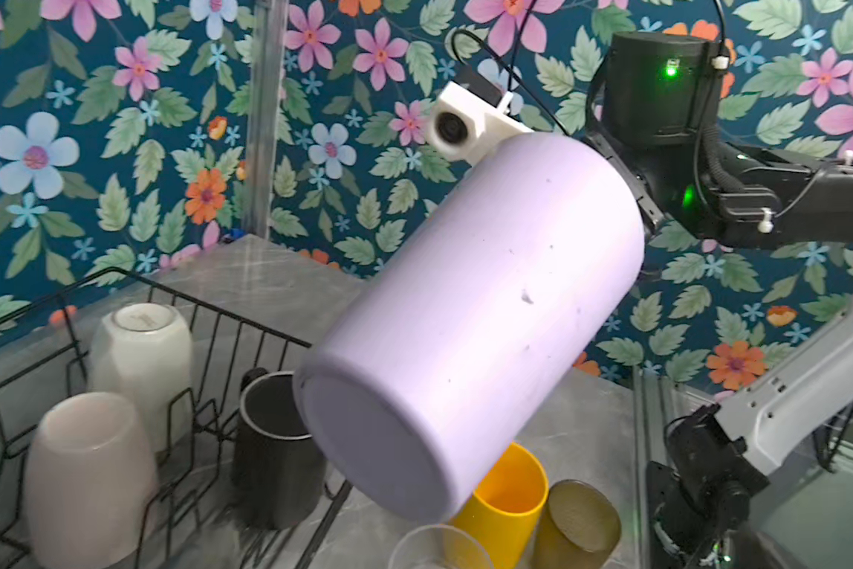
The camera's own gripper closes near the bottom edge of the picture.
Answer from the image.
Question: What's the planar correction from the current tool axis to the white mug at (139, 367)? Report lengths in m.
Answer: Left by 0.285 meters / down by 0.167 meters.

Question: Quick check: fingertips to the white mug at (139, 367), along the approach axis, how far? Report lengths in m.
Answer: 0.281 meters.

